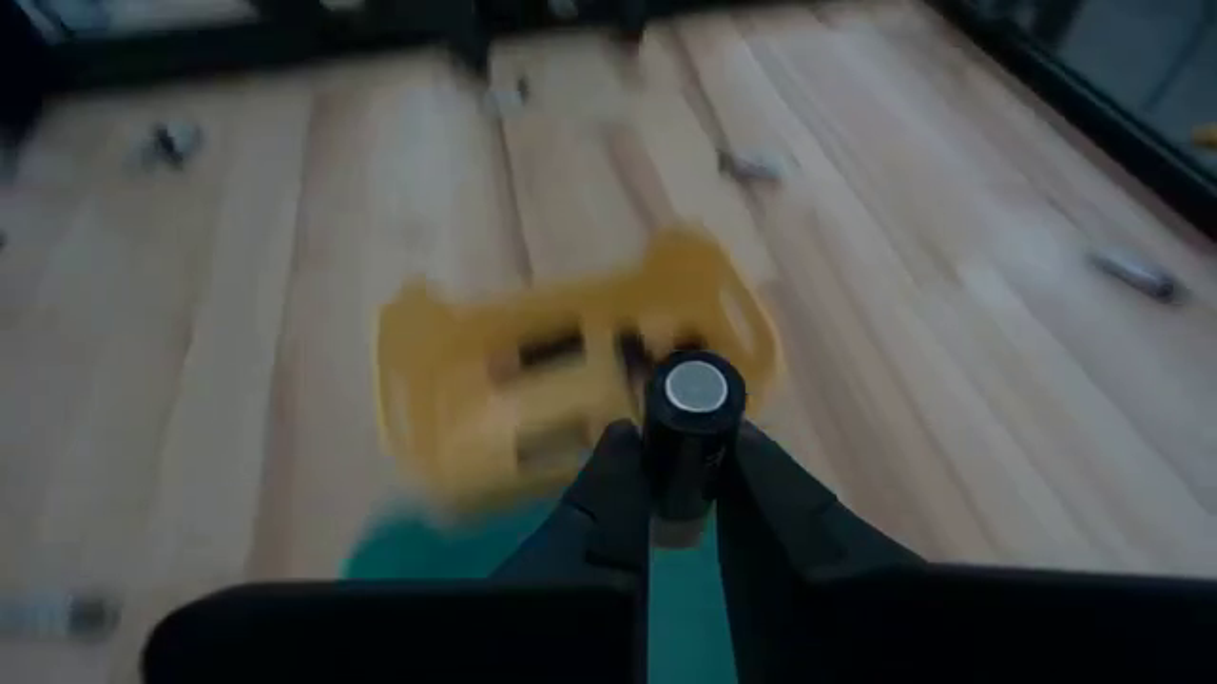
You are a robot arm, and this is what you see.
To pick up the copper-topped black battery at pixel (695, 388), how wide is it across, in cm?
approximately 1.3 cm
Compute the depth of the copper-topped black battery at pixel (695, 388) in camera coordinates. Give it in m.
approximately 0.083 m
